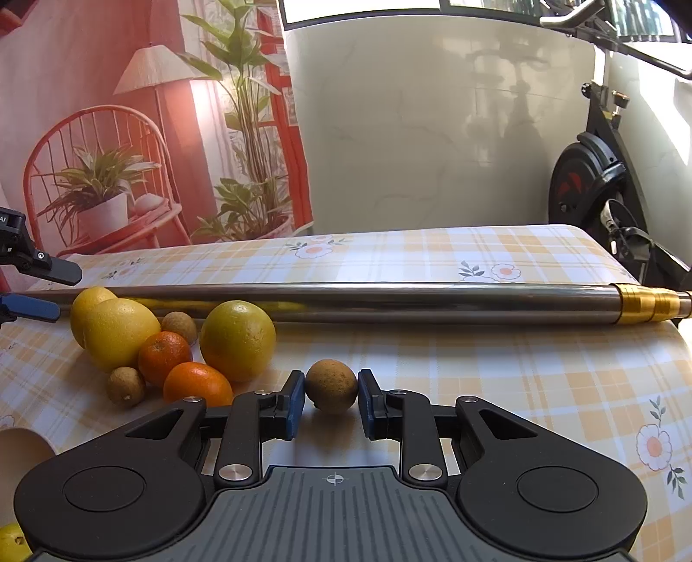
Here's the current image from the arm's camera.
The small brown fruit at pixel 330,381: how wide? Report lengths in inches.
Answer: My estimate is 0.9 inches.
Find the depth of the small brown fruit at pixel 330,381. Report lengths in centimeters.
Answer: I'd say 13.2 centimeters.
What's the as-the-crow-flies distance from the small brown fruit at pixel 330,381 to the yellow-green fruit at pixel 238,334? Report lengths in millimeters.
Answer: About 65 millimeters, straight-line.
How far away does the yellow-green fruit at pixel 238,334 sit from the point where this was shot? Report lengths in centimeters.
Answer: Depth: 17.1 centimeters.
